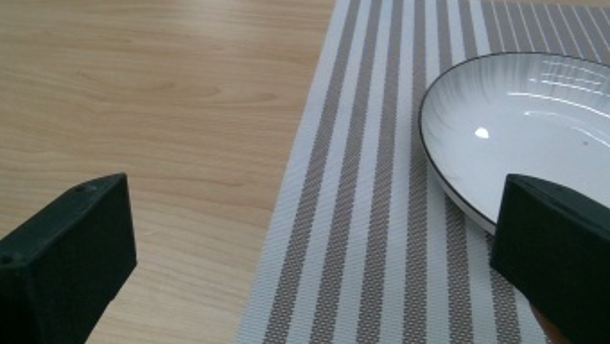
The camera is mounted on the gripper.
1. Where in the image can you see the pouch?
Not found.
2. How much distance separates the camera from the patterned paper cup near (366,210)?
No patterned paper cup in this image.
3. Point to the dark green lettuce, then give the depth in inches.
Dark green lettuce not visible.
